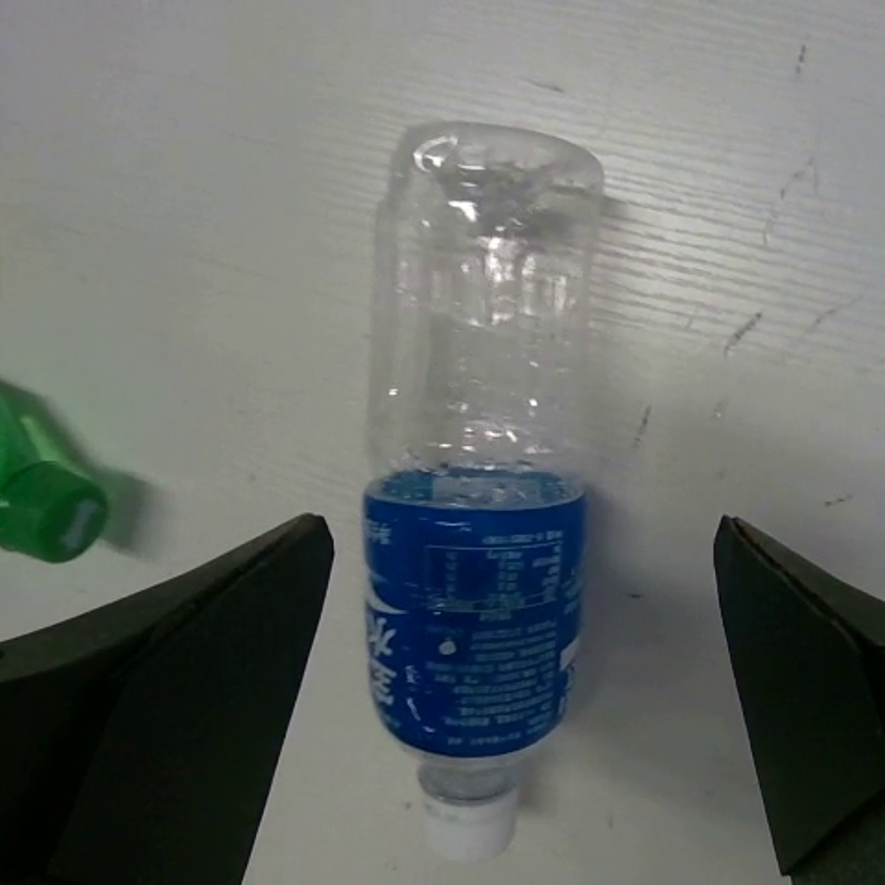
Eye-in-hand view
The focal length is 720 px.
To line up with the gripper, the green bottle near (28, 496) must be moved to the right in this image.
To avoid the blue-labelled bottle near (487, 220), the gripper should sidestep right.
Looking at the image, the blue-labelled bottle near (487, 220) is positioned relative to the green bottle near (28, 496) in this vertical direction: up.
